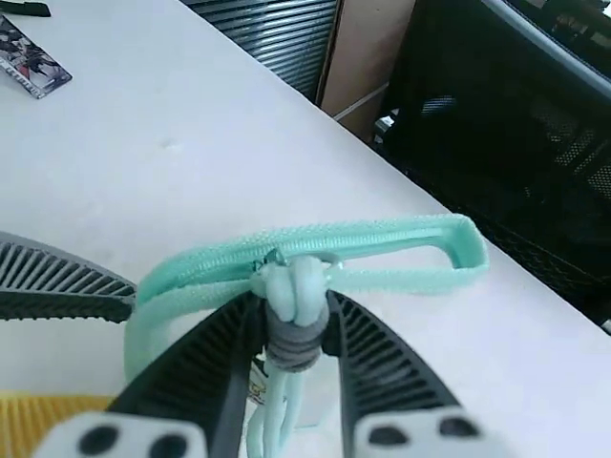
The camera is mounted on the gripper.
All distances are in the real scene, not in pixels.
Any idea how far point (x=476, y=85) is from point (x=597, y=424)?
39.0 centimeters

I'd like the distance from the camera to point (x=476, y=85).
53.8 centimeters

For this image, is the camera closer to point (x=388, y=47) or not, when compared with point (x=77, y=55)? Reply YES or NO.
NO

How far away does point (x=22, y=328) sit from the point where this was shot?
30.0 centimeters

Estimate how far from the lens point (x=597, y=424) is.
39.4 centimeters

